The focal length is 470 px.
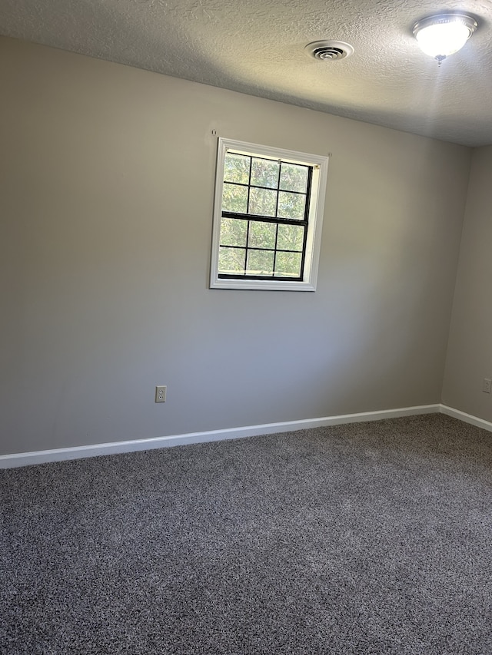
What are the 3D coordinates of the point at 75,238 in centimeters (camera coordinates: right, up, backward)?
(-104, 55, -286)

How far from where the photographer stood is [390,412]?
423cm

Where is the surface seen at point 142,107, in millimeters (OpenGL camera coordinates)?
(-648, 1382, -2926)

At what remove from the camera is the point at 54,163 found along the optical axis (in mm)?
2748

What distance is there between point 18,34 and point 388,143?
270 cm

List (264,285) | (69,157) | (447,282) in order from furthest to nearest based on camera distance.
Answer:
(447,282)
(264,285)
(69,157)

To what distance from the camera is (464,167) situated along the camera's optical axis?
4.19 metres

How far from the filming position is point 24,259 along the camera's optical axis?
275cm

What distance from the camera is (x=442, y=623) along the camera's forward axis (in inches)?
73.0

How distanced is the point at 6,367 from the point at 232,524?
1.62 meters

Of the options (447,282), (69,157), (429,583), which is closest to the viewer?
(429,583)

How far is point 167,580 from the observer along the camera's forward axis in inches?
77.7

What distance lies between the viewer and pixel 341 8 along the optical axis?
2.00 m

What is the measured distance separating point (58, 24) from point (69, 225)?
1.03m

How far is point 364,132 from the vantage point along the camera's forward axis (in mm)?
3670

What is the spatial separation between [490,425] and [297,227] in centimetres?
244

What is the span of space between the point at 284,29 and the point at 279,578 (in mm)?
2528

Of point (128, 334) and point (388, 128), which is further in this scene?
point (388, 128)

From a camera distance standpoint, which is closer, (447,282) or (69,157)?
(69,157)

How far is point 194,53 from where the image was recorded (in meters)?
2.58

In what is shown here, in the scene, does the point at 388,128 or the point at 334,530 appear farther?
the point at 388,128

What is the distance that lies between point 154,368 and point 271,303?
101 centimetres

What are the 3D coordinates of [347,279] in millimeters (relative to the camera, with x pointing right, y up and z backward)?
(834, 390, -3824)
